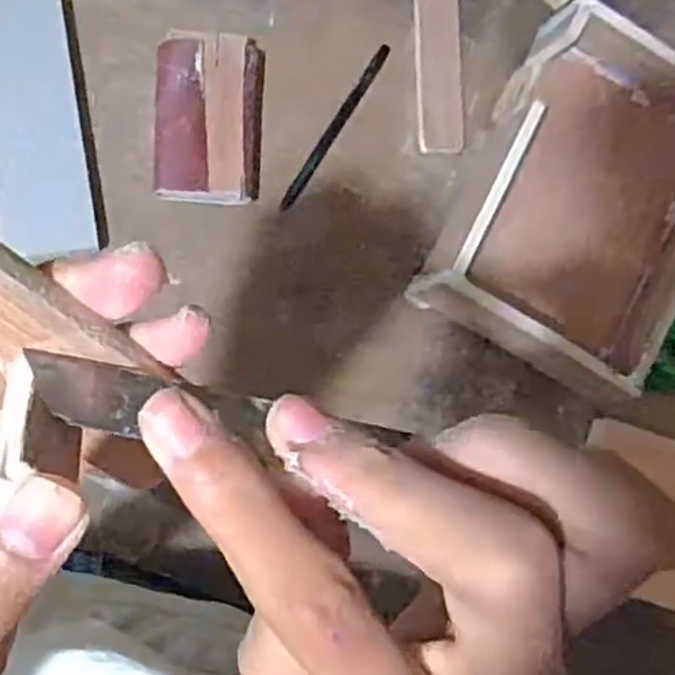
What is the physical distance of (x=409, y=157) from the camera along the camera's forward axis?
0.598m

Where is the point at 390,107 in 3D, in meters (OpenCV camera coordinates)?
(0.033, -0.162, 0.600)

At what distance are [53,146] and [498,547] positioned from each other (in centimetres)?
46.0

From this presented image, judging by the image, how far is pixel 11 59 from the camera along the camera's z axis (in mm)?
504

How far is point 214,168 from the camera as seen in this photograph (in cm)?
54.2

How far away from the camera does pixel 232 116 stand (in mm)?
543

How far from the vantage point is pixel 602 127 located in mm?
589

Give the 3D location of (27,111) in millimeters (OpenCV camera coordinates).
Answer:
(-202, -146, 510)

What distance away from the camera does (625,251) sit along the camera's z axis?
58.4cm

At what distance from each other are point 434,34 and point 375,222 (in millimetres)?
144

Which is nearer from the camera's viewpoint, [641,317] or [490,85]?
[641,317]

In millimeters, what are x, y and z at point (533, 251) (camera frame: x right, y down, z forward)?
(125, -55, 571)

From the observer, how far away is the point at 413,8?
60.8 cm

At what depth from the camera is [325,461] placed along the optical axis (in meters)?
0.159

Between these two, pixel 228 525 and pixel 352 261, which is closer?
pixel 228 525

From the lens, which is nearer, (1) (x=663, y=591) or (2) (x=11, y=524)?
(2) (x=11, y=524)

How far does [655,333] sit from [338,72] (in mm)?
274

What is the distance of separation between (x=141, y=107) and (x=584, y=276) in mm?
318

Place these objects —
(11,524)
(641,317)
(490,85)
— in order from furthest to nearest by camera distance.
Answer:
(490,85) → (641,317) → (11,524)

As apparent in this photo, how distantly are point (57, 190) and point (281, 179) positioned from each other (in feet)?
0.504

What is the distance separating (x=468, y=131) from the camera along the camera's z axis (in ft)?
2.010

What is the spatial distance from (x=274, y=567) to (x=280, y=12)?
0.509 metres

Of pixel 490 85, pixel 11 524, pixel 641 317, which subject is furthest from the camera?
pixel 490 85
